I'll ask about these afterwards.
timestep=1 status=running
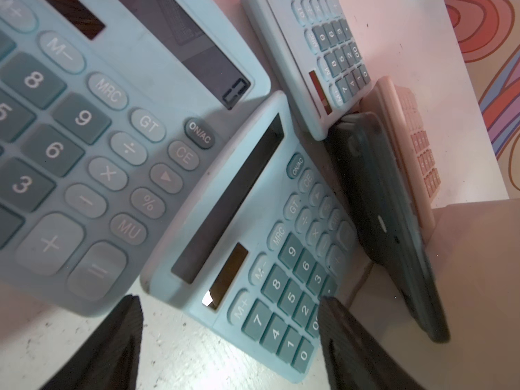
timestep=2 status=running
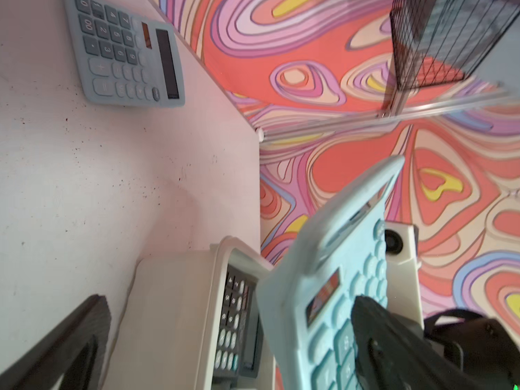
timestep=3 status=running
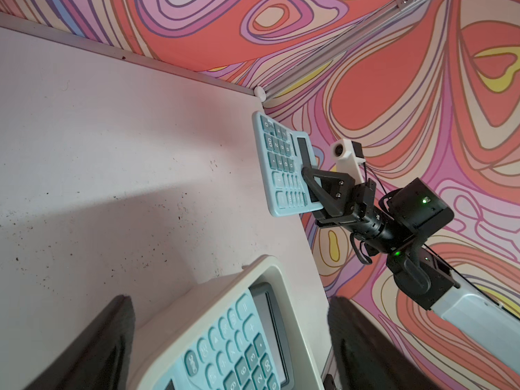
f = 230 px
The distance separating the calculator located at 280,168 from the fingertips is 19.4 centimetres.
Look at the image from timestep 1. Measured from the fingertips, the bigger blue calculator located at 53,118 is 11.0 centimetres away.
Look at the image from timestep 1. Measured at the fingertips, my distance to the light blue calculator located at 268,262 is 4.7 centimetres.
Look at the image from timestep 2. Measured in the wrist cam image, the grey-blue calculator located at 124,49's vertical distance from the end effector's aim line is 9.2 centimetres up.
